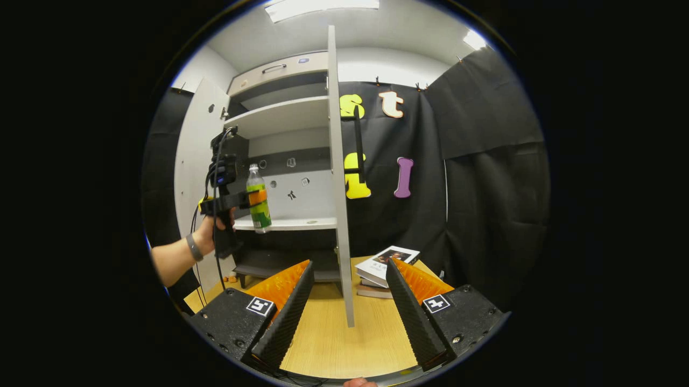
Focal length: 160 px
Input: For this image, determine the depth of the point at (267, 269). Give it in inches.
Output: 22.7
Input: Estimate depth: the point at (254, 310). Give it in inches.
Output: 2.2
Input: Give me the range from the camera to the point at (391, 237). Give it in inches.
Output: 42.2
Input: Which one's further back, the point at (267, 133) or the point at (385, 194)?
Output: point at (385, 194)
